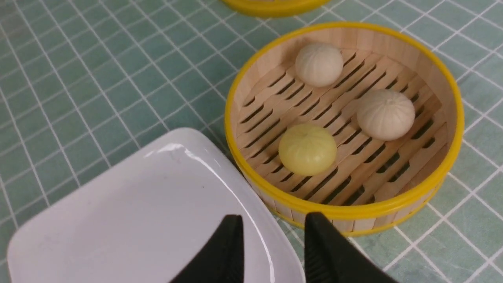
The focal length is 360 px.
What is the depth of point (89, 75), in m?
0.512
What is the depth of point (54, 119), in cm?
47.9
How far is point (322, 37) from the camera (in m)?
0.406
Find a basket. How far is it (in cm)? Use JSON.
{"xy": [342, 210], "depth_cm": 28.8}
